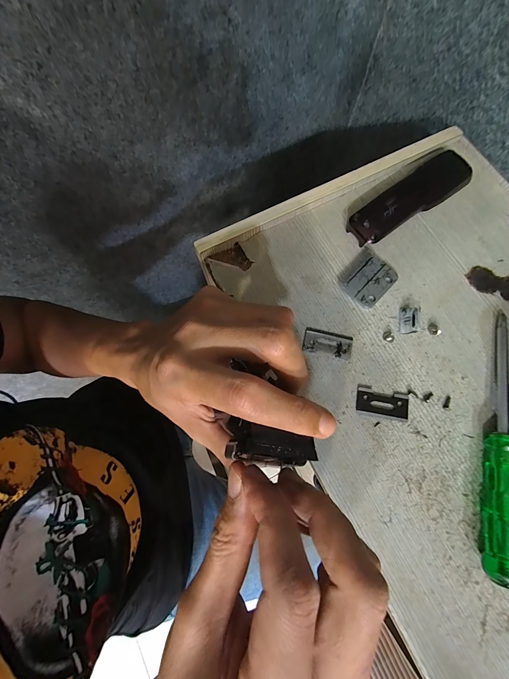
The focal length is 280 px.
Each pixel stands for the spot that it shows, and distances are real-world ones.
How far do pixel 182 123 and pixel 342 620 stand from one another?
49.7cm

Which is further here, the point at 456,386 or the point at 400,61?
the point at 400,61

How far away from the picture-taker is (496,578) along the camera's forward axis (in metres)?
0.179

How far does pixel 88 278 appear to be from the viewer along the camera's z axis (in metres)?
0.546

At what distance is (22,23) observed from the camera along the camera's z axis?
0.239 meters

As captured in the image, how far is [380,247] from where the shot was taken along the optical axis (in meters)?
0.262

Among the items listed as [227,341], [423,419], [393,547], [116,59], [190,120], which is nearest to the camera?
[227,341]

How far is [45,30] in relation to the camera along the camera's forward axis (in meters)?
0.249

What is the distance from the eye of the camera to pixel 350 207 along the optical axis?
0.275 m

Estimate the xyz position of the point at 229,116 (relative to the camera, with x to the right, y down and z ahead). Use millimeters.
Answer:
(-37, -324, 409)

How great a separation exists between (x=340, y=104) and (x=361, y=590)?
605 millimetres

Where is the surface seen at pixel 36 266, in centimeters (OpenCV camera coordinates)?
(-35.3, -11.8, 45.7)

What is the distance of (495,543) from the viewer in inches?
7.27

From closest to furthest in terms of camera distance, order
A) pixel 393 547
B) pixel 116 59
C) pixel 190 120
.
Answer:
pixel 393 547 < pixel 116 59 < pixel 190 120

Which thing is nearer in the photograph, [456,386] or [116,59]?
[456,386]

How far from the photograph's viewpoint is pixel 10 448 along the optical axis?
241 mm

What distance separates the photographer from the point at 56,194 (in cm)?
37.9

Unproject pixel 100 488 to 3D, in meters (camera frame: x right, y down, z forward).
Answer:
(-0.183, 0.178, 0.335)

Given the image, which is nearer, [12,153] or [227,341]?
[227,341]

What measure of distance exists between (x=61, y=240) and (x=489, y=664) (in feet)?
2.087

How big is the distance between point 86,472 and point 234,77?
52.7cm

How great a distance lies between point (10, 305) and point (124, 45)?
0.299 meters

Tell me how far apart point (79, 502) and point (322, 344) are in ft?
0.937
